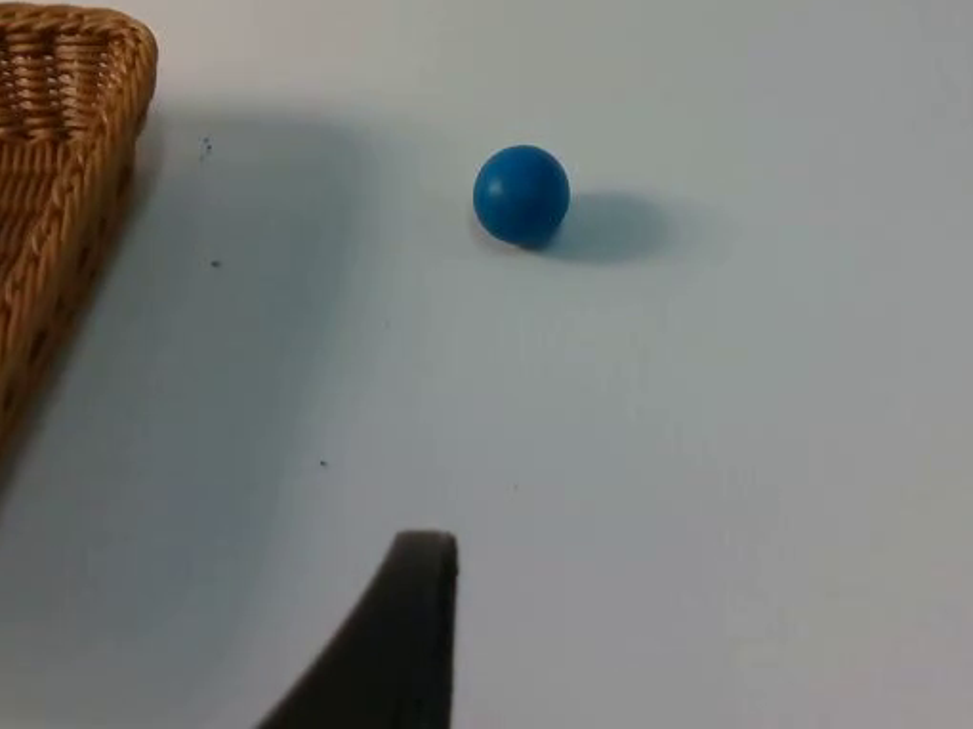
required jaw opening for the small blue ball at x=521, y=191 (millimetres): 42
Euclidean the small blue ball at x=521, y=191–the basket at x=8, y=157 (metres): 0.252
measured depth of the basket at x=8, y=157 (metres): 0.560
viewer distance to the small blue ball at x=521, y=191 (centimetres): 50.2
